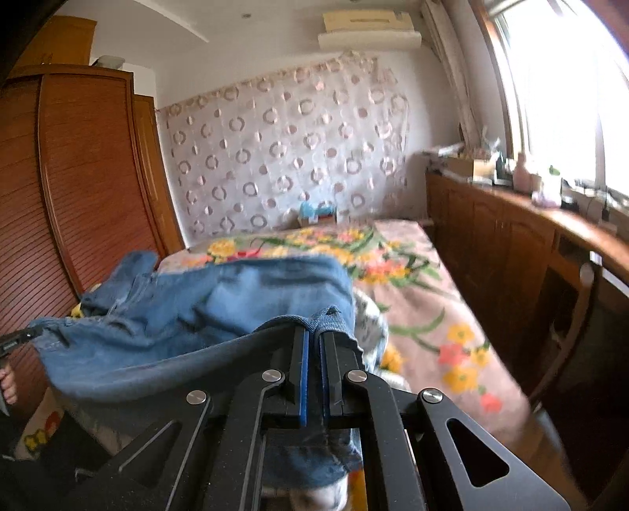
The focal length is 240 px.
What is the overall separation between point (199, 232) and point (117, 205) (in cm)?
132.6

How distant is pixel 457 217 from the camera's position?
1520 millimetres

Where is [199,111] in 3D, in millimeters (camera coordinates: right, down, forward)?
(-1027, -1469, 1734)

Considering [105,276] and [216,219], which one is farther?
[216,219]

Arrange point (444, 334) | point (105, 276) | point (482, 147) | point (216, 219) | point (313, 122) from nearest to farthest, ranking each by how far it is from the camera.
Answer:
1. point (444, 334)
2. point (105, 276)
3. point (482, 147)
4. point (313, 122)
5. point (216, 219)

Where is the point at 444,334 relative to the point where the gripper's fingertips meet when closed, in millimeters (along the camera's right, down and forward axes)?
(353, 134, 437)

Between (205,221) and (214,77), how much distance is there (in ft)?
4.74

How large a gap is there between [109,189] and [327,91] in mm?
1779

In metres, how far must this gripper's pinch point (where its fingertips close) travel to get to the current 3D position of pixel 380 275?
0.84

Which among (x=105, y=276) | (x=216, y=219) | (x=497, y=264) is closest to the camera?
(x=105, y=276)

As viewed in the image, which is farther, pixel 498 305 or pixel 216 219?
pixel 216 219

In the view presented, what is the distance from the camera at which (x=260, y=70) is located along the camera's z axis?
157.1 centimetres

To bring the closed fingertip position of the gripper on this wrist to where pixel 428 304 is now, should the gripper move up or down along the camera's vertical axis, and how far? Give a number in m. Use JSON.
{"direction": "down", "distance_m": 0.070}

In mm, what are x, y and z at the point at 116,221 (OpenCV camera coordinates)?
(-1001, -253, 948)

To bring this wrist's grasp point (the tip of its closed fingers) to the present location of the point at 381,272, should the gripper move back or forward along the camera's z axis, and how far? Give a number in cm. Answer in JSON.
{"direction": "forward", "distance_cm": 80.6}

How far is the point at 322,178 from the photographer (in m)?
2.04

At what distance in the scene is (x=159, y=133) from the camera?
5.912 feet

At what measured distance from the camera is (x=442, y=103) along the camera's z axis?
1612mm

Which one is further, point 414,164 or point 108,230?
point 414,164

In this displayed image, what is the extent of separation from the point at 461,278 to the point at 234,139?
85.76 inches

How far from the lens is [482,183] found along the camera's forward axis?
50.06 inches

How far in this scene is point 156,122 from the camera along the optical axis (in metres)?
1.75

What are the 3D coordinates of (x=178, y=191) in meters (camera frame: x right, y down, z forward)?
(-1.313, -0.779, 2.071)

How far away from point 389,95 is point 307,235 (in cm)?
148.5

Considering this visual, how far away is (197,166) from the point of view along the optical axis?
1.97m

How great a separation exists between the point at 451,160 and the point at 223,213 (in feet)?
6.68

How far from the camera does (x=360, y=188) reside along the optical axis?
2.06m
